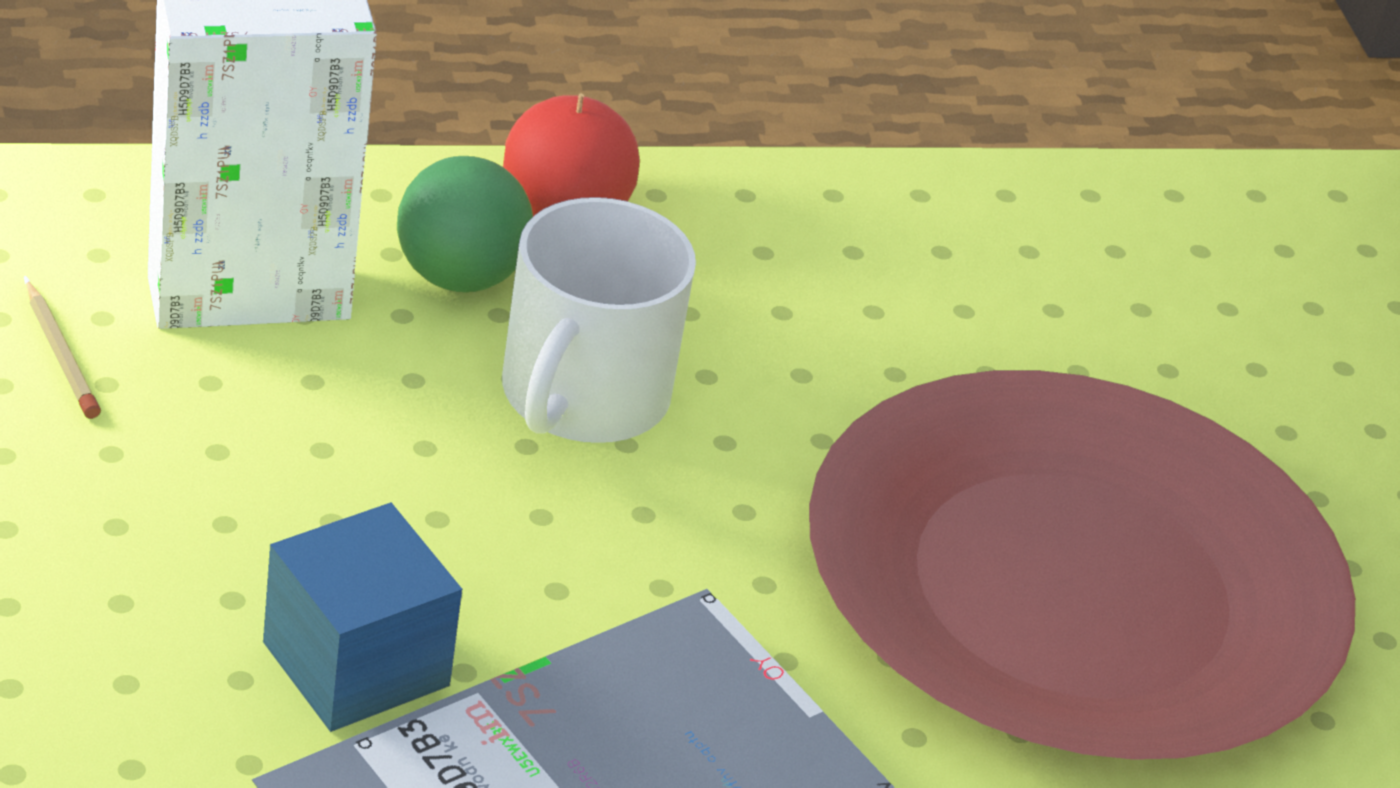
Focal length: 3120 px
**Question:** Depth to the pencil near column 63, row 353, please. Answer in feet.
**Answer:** 4.7 feet

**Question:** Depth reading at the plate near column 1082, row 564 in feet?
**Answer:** 4.7 feet

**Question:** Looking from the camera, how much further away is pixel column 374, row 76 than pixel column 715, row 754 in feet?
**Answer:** 6.0 feet

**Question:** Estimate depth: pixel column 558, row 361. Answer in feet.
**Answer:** 4.6 feet

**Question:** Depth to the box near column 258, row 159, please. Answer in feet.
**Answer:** 4.7 feet

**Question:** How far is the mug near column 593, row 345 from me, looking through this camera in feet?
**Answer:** 4.7 feet

